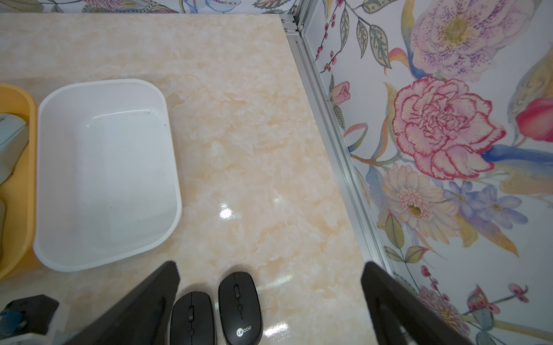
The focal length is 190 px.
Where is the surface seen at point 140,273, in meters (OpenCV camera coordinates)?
(-0.194, 0.151, 0.290)

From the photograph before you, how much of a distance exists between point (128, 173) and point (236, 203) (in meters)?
0.187

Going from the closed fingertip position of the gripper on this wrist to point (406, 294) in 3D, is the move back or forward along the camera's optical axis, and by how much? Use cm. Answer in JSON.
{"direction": "back", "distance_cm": 2.5}

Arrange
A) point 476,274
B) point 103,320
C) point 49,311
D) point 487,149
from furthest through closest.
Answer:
1. point 476,274
2. point 487,149
3. point 49,311
4. point 103,320

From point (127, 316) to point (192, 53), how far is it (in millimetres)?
469

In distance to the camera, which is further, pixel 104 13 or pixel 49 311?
pixel 104 13

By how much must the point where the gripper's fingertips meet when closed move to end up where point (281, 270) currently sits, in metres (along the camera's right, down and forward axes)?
(0.018, 0.117, 0.236)

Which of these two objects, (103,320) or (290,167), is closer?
(103,320)

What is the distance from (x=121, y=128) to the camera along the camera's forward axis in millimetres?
342

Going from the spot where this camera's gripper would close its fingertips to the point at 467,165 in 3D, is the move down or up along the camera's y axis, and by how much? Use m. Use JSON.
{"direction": "up", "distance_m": 0.051}

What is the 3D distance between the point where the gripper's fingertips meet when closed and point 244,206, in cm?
26.0

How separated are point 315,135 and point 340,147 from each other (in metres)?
0.070

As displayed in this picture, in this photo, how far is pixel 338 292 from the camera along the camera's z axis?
341 mm

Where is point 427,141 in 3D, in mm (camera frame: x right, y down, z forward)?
(253, -36, 310)

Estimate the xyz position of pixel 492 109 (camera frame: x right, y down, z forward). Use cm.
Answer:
(27.2, -6.4, 23.6)

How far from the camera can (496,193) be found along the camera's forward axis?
0.806 ft

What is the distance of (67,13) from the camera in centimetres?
40.9

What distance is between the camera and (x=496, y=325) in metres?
0.270

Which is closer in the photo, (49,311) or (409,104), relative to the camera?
(49,311)

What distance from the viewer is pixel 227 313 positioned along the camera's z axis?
0.903 feet

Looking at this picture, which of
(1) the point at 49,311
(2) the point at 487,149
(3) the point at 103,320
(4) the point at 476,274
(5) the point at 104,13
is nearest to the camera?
(3) the point at 103,320

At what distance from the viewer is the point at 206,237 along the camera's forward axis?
0.322 meters

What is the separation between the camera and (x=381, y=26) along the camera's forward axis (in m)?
0.349

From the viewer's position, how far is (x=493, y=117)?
23.6 cm

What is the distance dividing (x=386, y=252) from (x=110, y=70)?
0.669 m

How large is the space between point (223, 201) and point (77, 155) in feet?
0.792

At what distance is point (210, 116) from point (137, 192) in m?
0.181
